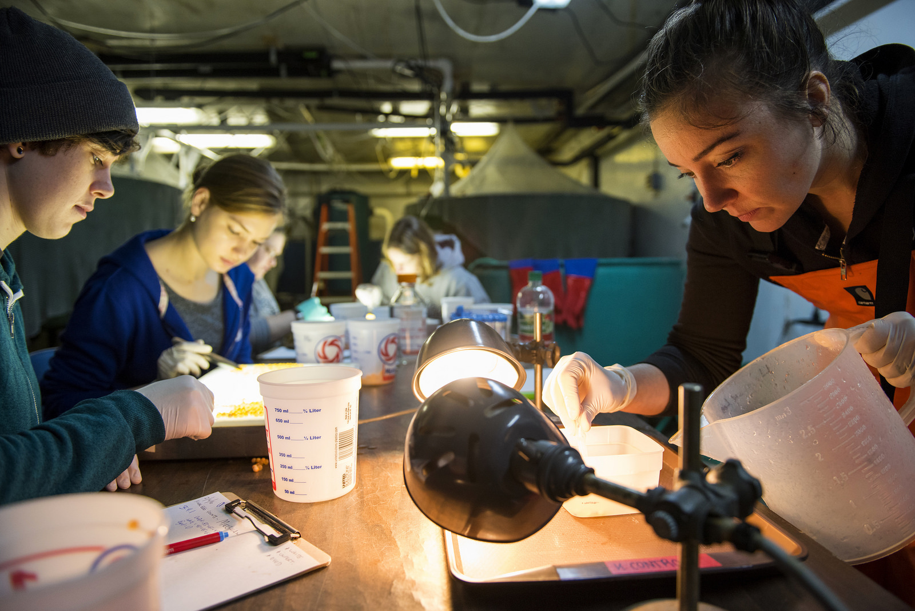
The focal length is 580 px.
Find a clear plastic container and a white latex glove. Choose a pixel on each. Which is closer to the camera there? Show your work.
Clear plastic container: pixel (616, 467), depth ≈ 56.7 cm
White latex glove: pixel (587, 391), depth ≈ 74.7 cm
Depths: 56.7 < 74.7
Answer: clear plastic container
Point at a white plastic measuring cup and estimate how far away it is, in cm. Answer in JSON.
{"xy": [312, 429], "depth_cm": 59.0}
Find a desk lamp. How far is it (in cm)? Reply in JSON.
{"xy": [478, 357], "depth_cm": 66.1}
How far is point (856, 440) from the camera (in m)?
0.524
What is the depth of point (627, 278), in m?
2.332
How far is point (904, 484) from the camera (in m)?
0.537
